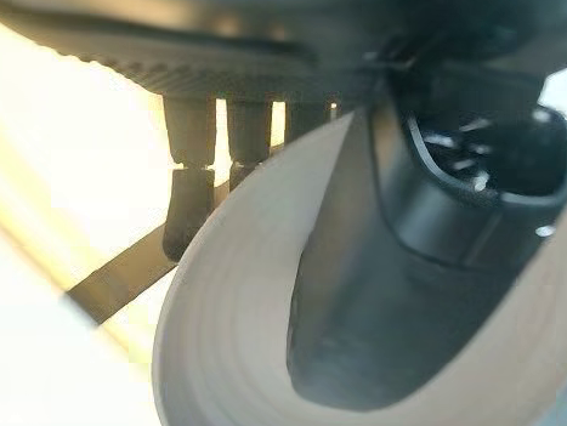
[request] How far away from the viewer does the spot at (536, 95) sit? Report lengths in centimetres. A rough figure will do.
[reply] I'd say 6 cm.
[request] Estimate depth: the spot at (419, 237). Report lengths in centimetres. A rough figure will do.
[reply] The depth is 6 cm.
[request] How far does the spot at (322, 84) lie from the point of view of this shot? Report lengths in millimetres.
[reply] That's 66 mm.
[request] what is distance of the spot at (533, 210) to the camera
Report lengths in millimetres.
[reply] Roughly 54 mm.
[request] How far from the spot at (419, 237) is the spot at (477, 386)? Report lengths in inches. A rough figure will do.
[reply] 5 in
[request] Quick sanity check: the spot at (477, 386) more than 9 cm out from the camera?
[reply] yes
